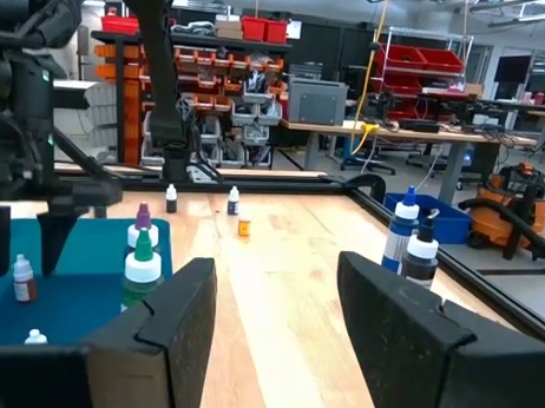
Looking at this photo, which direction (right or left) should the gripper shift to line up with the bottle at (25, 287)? Left.
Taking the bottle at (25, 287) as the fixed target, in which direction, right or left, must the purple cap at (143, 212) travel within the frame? Left.
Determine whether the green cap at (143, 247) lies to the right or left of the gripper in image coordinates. Left.
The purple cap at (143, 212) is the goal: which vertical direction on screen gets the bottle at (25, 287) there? Up.
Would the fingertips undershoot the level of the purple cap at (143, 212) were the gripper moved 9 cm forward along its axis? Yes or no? Yes.
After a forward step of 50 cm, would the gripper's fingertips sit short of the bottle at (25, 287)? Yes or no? No.
